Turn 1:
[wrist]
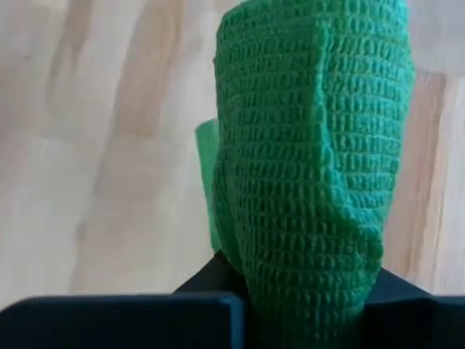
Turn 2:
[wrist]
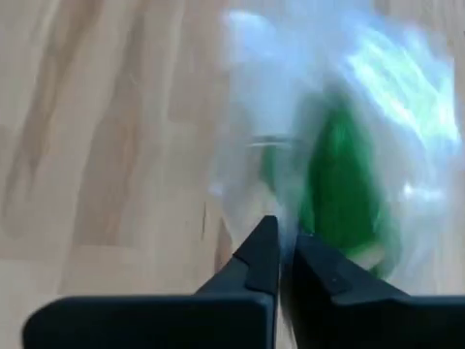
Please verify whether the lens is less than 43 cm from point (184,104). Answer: yes
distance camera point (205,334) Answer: 3.6 cm
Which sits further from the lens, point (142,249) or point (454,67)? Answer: point (454,67)
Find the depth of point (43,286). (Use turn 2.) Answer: 19.1 cm
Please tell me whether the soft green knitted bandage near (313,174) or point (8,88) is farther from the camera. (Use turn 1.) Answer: point (8,88)
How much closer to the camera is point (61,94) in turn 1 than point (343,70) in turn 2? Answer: 4.9 cm
